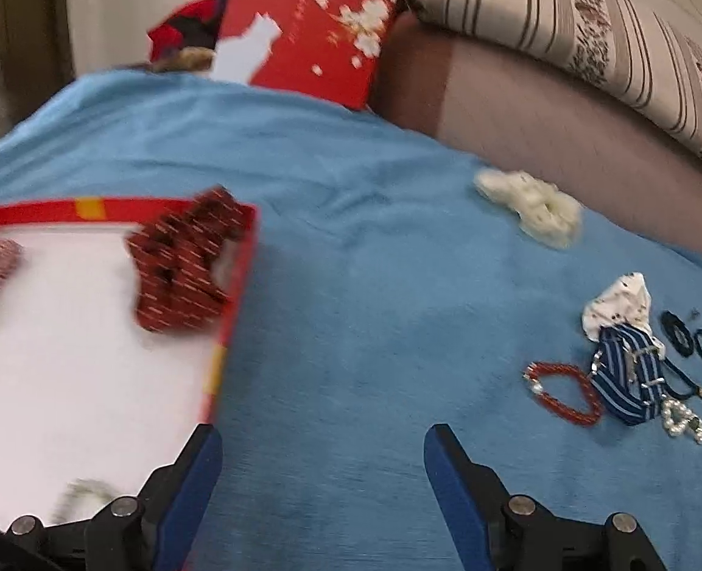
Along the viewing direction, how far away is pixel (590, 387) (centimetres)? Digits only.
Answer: 22.4
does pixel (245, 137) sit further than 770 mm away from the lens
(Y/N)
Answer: N
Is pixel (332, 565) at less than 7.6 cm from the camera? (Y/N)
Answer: N
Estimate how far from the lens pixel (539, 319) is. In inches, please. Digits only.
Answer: 10.1
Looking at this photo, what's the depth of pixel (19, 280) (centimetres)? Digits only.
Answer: 18.8
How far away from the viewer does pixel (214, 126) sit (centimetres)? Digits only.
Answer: 38.9
